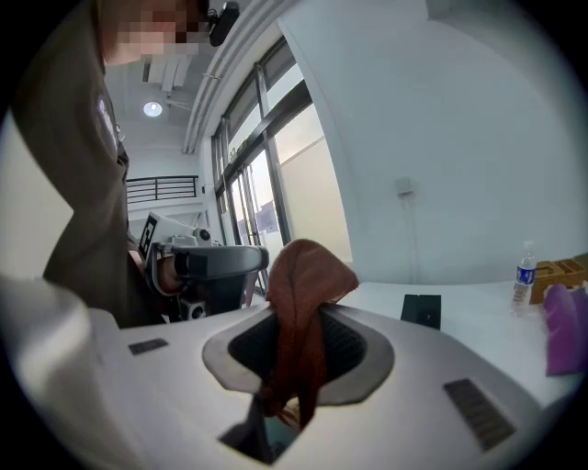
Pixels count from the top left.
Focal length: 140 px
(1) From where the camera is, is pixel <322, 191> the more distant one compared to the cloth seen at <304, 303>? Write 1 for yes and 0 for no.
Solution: 1
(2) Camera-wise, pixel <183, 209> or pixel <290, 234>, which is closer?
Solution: pixel <290, 234>
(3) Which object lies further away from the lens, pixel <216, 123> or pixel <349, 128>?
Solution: pixel <216, 123>
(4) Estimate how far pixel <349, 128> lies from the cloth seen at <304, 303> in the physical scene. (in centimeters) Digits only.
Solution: 99.7
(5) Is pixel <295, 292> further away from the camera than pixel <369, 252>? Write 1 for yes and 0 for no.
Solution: 0
